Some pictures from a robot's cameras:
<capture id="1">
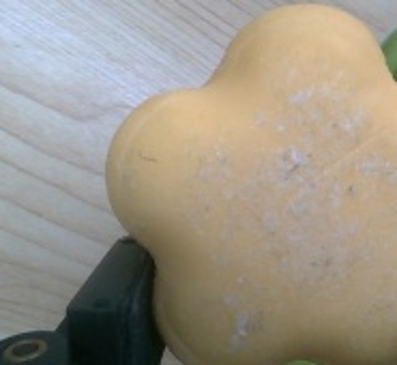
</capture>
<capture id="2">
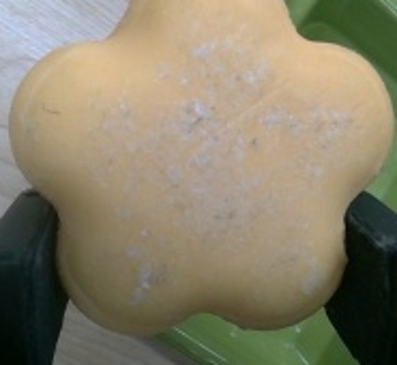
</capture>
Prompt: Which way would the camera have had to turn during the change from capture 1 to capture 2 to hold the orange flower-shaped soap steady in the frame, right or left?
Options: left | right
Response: left

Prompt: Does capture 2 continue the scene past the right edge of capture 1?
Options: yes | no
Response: yes

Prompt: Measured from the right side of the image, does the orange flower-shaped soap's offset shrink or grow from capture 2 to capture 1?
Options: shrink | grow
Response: shrink

